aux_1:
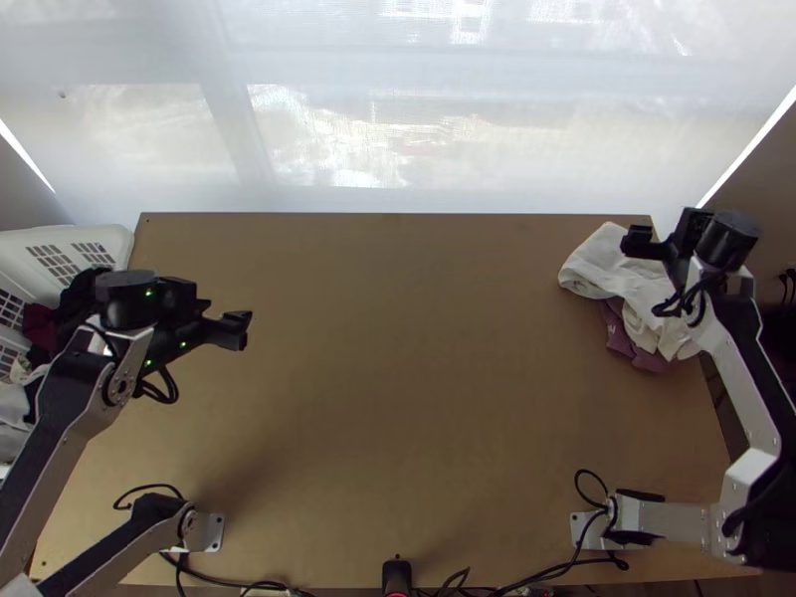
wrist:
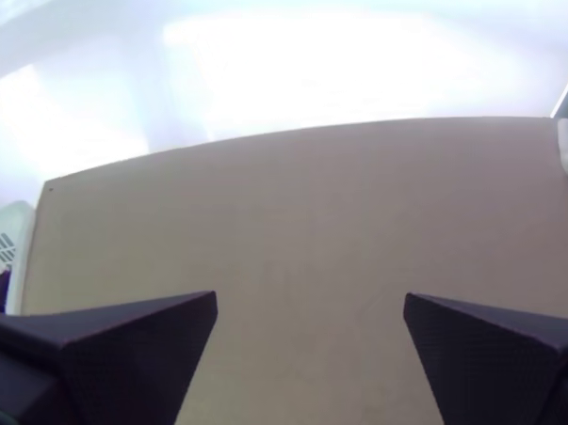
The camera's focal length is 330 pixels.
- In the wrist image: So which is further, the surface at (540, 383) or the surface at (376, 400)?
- the surface at (376, 400)
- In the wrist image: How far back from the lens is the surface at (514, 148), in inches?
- 20 inches
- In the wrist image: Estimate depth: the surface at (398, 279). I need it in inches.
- 13 inches
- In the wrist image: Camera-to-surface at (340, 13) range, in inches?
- 22 inches
